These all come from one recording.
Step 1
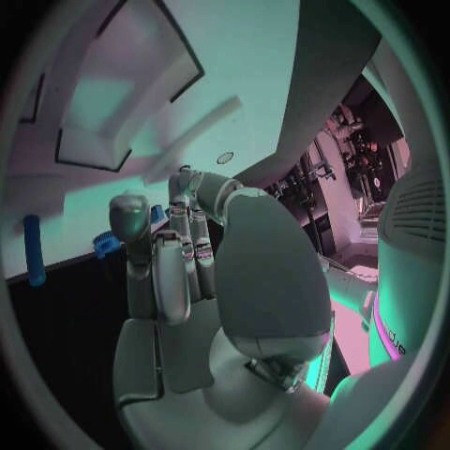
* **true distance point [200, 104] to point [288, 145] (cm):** 21.7
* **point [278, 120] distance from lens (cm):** 12.5
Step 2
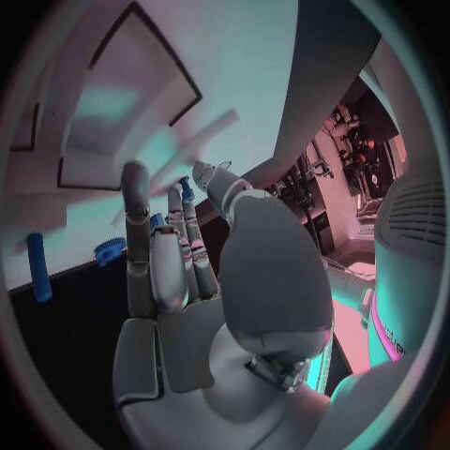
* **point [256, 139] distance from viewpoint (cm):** 13.8
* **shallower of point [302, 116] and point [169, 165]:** point [169, 165]
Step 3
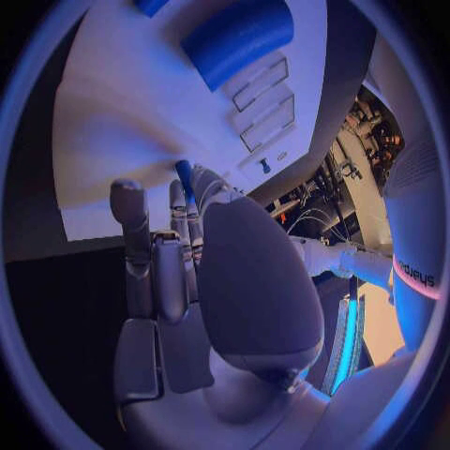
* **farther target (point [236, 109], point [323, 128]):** point [323, 128]
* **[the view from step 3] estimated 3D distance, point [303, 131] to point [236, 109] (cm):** 16.1
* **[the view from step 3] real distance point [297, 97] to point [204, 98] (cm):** 12.2
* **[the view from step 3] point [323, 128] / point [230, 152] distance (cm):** 23.2
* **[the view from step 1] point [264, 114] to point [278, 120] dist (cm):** 3.2
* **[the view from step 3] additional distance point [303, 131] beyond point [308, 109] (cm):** 4.9
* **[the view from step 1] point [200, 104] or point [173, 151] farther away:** point [173, 151]
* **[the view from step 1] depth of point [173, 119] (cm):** 7.0
